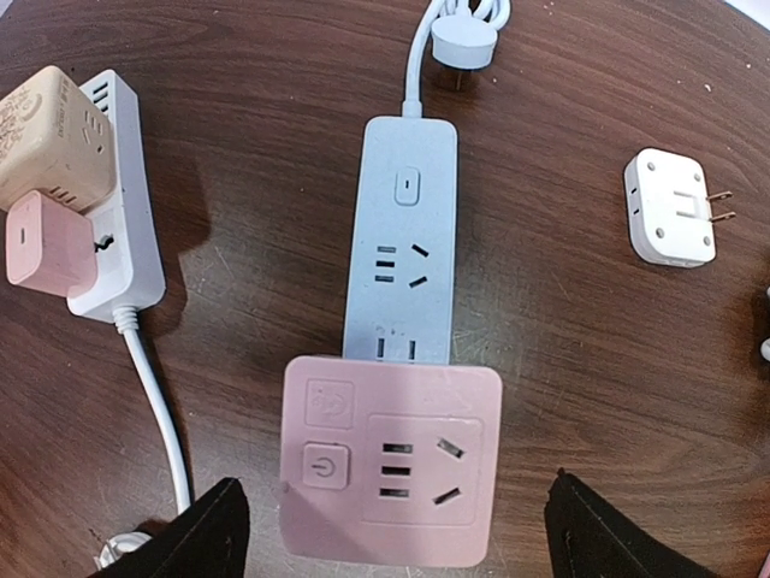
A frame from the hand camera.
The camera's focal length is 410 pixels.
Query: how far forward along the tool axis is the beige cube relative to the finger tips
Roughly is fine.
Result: approximately 80 millimetres
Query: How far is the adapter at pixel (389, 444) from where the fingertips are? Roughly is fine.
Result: approximately 16 millimetres
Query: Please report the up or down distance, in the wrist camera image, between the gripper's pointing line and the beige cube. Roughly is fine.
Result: 90 millimetres up
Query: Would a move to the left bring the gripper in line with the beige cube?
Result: yes
